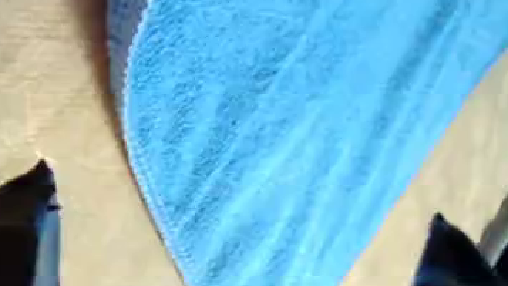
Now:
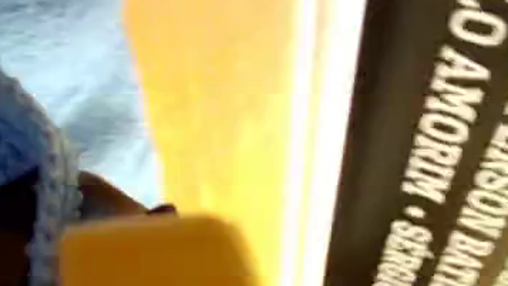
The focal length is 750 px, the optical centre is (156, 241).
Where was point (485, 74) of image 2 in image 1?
out of view
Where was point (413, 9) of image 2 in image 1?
out of view
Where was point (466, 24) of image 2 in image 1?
out of view
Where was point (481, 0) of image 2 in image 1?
out of view
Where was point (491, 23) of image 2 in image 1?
out of view
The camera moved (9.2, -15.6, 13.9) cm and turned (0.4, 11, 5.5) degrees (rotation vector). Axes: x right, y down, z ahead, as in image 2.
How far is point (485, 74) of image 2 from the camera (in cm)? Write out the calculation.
In image 1: out of view, so can't triangulate
Depth ≈ 42.6 cm
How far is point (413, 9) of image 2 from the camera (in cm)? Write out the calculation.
In image 1: out of view, so can't triangulate
Depth ≈ 41.2 cm
